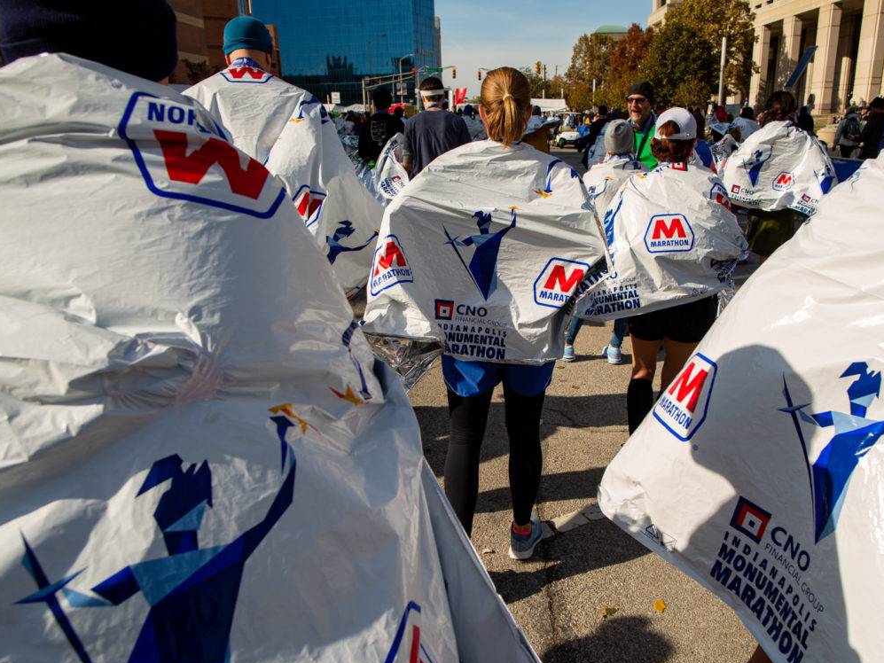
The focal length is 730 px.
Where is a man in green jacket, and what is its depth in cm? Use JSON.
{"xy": [642, 120], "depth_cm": 445.0}
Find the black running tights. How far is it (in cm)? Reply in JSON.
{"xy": [473, 448], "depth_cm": 229.8}
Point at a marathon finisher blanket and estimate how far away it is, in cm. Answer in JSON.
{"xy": [483, 253], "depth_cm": 228.8}
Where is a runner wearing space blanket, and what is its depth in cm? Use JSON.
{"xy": [293, 149], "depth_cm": 278.4}
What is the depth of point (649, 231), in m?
2.92
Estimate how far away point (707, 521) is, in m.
1.57
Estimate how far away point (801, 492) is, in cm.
142.9
